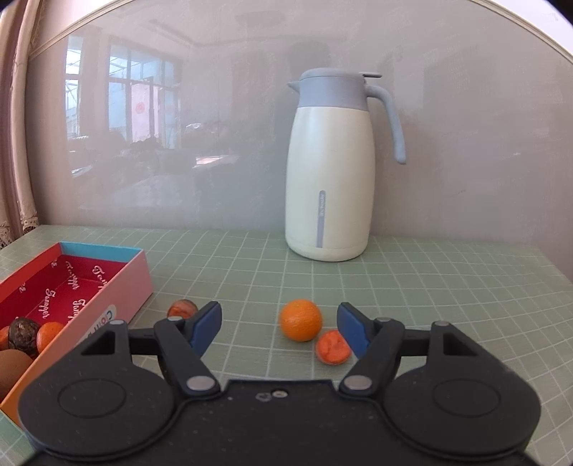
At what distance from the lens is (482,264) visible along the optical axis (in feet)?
1.16

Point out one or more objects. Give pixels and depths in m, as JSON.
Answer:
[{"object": "green grid table", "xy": [430, 287], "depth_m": 0.307}, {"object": "red-lined box", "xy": [107, 287], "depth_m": 0.207}, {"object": "round orange", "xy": [301, 320], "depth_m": 0.222}, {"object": "smaller red-orange fruit", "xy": [333, 347], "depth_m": 0.205}, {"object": "glossy wall", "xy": [215, 125], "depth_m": 0.438}]

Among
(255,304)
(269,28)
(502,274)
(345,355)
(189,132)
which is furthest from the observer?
(189,132)

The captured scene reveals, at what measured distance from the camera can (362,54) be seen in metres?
0.36

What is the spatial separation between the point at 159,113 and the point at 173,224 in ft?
0.75

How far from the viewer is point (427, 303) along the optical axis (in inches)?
10.99

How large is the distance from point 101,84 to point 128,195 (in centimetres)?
27.4

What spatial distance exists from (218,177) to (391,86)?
0.35 metres

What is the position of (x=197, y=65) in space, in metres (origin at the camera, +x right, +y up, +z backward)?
(-0.154, 0.329, -0.393)

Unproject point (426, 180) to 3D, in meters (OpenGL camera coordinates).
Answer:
(0.265, 0.117, -0.427)

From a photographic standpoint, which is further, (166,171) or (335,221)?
(166,171)

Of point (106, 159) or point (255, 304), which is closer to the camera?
point (255, 304)

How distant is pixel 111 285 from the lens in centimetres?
21.2

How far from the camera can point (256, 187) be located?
473 mm

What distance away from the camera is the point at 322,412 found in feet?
0.16

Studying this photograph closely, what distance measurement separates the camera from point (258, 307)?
11.13 inches

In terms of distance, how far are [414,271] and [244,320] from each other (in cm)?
24.1

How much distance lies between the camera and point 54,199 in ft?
1.73
